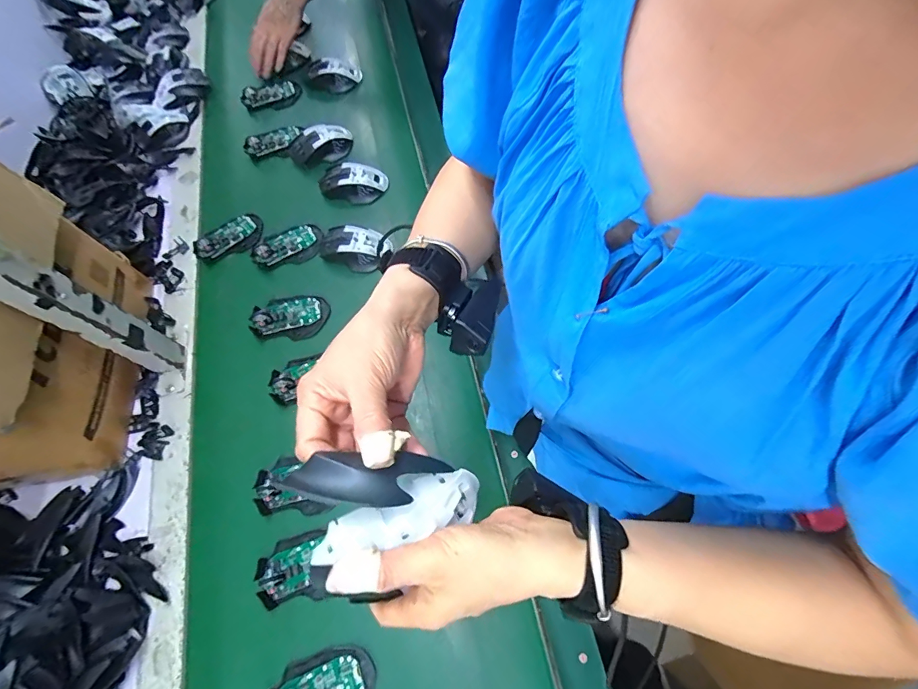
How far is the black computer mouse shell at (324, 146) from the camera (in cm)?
75.8
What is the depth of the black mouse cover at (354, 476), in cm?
24.7
